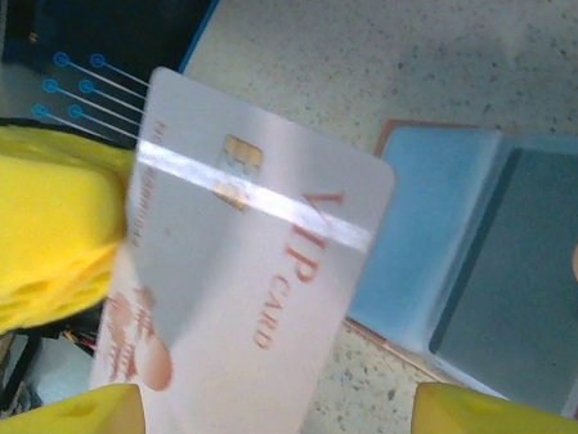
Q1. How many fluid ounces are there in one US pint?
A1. 16 US fluid ounces

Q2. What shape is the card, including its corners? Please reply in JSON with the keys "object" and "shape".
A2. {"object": "card", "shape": "rectangle with rounded corners"}

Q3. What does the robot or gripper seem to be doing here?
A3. It seems to be handling a plastic card near a clear, bluish sleeve or holder.

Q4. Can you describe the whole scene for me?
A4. A pale card with reddish-brown lettering and a gold chip is tilted in the middle of the view, with a bright streak of glare across it. Yellow gripper parts show at the left and along the bottom edge. Behind it are a speckled surface, a clear bluish item on the right and a dark panel with blue circles at the upper left.

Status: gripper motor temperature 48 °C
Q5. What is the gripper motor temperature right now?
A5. The gripper motor temperature is 48 °C.

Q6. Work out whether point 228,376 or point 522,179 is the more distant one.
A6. Point 522,179.

